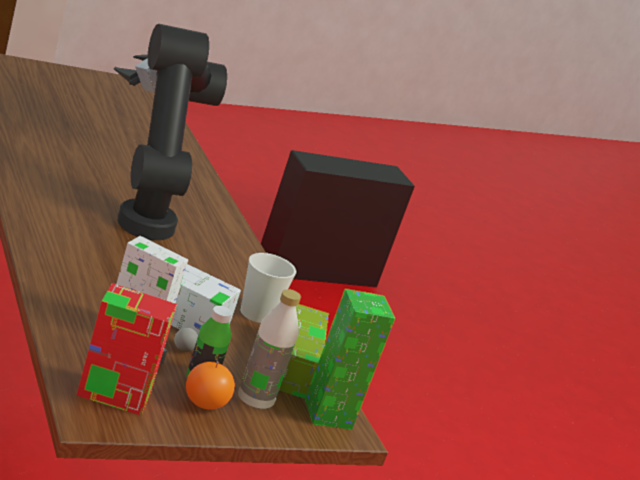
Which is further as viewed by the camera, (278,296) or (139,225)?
(139,225)

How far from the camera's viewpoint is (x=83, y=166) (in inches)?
98.78

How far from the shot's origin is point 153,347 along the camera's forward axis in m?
1.728

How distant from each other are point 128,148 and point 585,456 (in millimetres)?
1629

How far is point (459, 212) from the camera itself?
4857mm

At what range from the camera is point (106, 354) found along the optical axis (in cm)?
173.9

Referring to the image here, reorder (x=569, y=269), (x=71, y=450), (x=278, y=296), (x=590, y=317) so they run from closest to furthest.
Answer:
(x=71, y=450)
(x=278, y=296)
(x=590, y=317)
(x=569, y=269)

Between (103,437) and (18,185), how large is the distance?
0.795 metres

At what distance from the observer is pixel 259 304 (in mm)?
2121

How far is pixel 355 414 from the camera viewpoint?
75.06 inches

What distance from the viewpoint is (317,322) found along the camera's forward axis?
6.737ft

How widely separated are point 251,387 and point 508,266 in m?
2.752

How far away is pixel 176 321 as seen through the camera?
6.666ft

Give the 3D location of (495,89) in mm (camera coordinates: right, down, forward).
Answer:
(879, -753, 5953)

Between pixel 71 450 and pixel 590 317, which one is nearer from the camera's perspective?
pixel 71 450

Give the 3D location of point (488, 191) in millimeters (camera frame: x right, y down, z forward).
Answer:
(737, -212, 5198)

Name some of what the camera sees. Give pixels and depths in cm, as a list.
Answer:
- box (349, 359): 185.3 cm

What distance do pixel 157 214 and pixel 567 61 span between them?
421.9 cm
